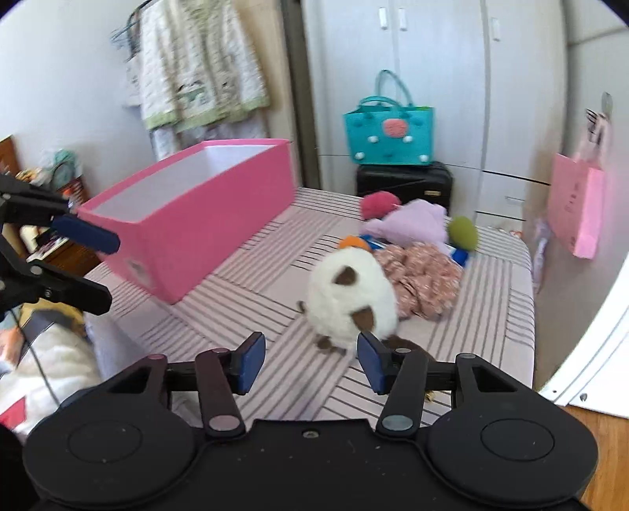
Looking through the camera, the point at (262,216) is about 42.2cm away.
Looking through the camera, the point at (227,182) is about 33.6cm away.
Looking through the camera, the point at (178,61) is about 80.7cm away.
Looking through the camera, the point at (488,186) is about 100.5cm away.
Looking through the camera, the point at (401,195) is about 96.3cm away.
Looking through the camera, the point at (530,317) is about 24.6cm away.
